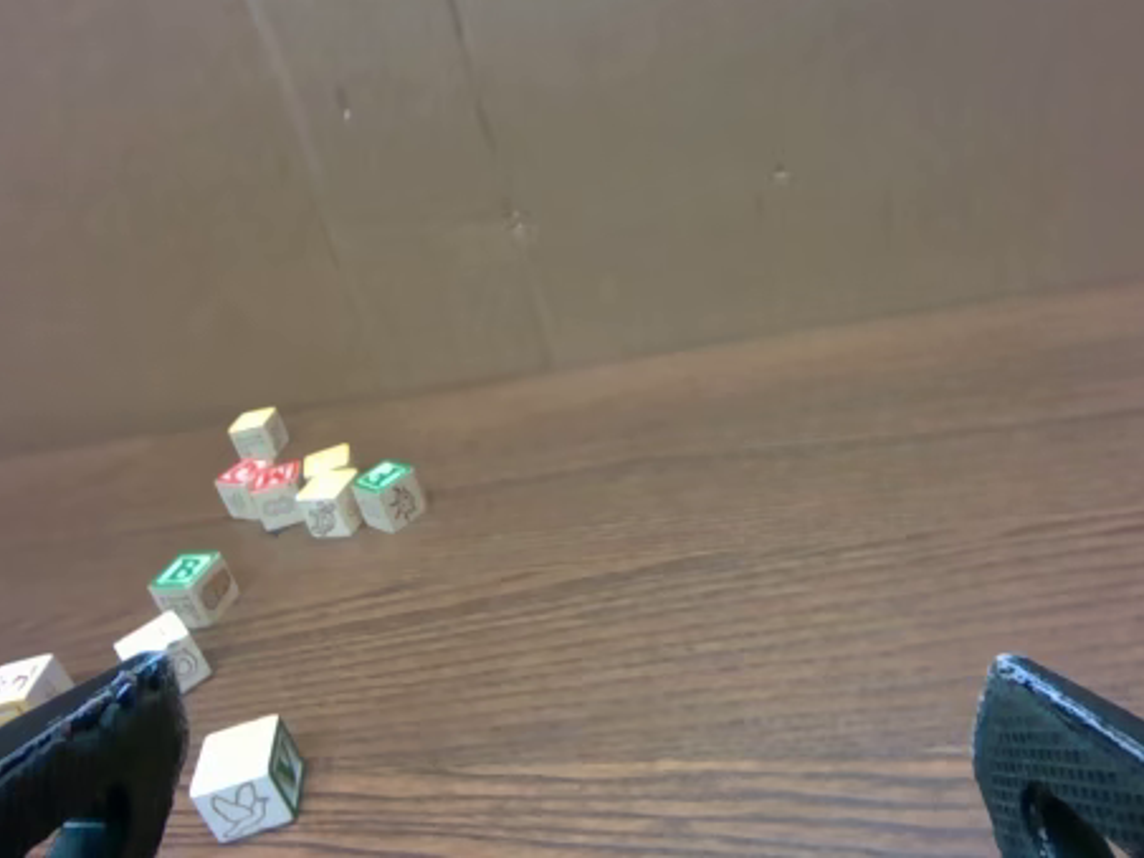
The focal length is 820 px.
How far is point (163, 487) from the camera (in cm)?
63.5
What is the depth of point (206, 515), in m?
0.575
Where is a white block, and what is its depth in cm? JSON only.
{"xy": [254, 768], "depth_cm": 30.8}
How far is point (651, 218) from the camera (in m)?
0.581
